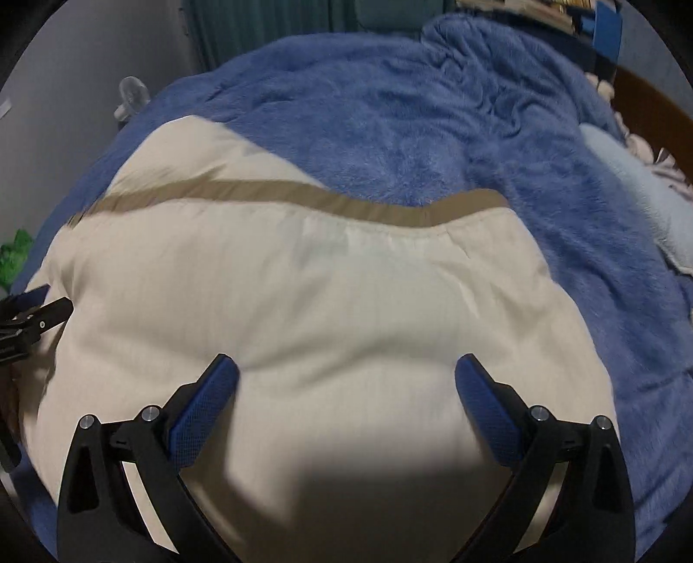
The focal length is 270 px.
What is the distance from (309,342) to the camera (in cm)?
12.3

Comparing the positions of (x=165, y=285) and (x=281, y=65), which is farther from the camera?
(x=281, y=65)

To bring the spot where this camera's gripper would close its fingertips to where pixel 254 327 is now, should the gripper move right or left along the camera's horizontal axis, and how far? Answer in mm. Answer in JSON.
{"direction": "left", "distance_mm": 47}

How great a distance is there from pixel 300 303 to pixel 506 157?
0.363m

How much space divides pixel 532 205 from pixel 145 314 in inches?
14.65

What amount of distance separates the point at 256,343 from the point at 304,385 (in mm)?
32

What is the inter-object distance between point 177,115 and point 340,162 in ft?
1.921

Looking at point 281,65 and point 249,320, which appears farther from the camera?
point 281,65

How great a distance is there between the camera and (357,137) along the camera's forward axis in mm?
346

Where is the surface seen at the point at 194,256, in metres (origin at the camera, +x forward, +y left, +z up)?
(0.138, 0.090, 0.016)

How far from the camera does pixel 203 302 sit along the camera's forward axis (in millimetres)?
129

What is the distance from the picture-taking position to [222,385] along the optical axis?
95 mm

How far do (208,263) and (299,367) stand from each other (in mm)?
78

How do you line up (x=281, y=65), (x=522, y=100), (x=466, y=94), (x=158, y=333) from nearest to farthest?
(x=158, y=333) < (x=522, y=100) < (x=466, y=94) < (x=281, y=65)

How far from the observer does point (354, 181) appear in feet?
0.999

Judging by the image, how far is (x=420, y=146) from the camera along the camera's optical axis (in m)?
0.323

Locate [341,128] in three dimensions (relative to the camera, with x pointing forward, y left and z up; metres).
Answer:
(0.361, 0.010, 0.240)

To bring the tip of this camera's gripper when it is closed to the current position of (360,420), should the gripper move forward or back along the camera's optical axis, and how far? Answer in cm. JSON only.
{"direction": "back", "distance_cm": 2.4}

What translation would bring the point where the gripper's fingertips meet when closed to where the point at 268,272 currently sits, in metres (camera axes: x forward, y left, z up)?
(0.007, 0.043, 0.043)

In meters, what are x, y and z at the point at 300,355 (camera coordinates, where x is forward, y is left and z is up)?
(0.120, 0.022, -0.033)

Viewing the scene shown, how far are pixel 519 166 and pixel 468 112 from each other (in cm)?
18.4

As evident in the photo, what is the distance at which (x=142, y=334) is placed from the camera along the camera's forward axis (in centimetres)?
11.9

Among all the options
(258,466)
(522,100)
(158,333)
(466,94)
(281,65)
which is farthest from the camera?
(281,65)

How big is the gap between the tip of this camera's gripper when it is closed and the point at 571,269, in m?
0.241

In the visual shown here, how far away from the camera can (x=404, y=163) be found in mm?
312

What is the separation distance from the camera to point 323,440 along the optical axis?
101 mm
